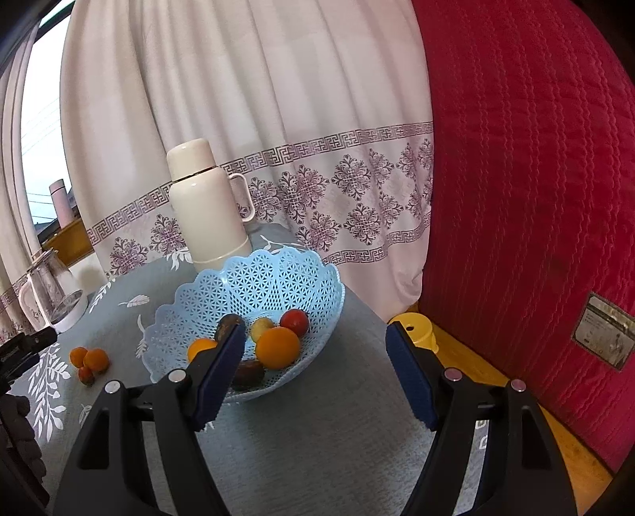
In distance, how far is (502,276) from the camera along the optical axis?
27.29 inches

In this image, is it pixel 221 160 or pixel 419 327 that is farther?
pixel 419 327

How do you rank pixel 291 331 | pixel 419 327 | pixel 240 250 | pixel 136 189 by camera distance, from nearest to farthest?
pixel 291 331 < pixel 240 250 < pixel 136 189 < pixel 419 327

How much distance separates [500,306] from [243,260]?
90.2cm

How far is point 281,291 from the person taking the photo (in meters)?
0.301

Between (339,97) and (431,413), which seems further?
(339,97)

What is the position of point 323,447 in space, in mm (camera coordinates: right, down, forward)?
(6, 127, 132)

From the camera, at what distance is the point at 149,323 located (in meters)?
0.311

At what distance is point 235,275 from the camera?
12.48 inches

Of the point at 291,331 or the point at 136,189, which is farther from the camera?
the point at 136,189

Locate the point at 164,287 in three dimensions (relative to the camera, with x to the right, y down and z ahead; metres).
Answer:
(-0.299, 0.050, 0.414)

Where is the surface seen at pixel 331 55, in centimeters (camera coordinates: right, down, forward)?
(4.8, -63.3, 55.0)

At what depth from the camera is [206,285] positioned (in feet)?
0.988

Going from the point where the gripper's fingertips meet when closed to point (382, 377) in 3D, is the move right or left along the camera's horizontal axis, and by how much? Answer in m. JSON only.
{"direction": "right", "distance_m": 0.052}

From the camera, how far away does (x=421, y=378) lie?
7.3cm

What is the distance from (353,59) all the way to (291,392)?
0.893m

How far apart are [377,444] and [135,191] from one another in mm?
742

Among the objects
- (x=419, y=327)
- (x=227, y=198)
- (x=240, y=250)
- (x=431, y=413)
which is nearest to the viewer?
(x=431, y=413)

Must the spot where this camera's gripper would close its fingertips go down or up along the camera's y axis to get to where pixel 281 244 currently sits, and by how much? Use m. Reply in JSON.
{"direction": "up", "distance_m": 0.070}

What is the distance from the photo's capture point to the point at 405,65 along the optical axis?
0.682 m

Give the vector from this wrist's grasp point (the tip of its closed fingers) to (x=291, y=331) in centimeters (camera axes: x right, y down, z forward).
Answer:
(-2.3, 2.6, 8.7)

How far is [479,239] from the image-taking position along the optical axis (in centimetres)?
77.0

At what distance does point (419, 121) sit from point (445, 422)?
1.031 m

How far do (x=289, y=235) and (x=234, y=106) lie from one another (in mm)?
413

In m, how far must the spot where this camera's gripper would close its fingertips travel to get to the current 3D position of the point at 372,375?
0.088

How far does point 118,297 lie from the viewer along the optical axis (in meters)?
0.420

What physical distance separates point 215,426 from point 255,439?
4.3 centimetres
